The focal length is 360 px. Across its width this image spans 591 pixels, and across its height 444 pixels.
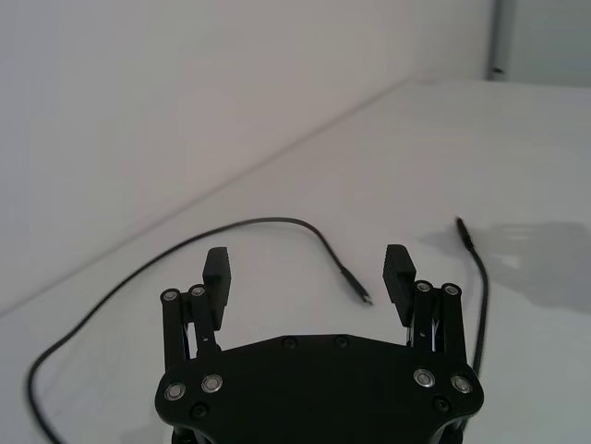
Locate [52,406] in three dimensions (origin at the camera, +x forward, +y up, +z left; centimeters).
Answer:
(24.1, -12.3, 16.3)

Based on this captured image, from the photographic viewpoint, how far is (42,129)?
0.292 metres

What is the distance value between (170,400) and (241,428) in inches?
0.85

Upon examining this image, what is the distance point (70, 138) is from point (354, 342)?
1.015ft

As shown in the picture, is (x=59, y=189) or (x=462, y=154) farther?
(x=462, y=154)

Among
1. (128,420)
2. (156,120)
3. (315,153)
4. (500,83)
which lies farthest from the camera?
(500,83)

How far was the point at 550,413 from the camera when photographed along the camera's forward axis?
0.643 feet

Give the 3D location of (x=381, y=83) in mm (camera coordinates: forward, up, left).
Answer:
(638, 246, -154)

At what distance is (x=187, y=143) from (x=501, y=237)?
321 mm

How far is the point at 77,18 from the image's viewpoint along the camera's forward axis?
28.3cm

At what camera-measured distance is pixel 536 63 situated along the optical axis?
2.654 feet

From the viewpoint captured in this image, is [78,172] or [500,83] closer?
[78,172]

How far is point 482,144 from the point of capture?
454 mm

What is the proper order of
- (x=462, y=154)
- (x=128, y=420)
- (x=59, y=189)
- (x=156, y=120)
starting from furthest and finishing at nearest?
(x=462, y=154) → (x=156, y=120) → (x=59, y=189) → (x=128, y=420)

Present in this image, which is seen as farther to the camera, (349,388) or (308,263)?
(308,263)

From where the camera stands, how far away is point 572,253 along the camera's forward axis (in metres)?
0.280

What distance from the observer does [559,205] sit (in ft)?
1.074

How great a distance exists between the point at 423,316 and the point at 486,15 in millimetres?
992

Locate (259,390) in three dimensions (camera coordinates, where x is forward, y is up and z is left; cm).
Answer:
(9.7, -4.5, 1.0)

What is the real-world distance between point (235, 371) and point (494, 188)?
357 mm

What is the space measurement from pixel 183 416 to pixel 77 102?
0.302 m

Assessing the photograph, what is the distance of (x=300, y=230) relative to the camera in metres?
0.368

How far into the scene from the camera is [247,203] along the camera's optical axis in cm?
41.9
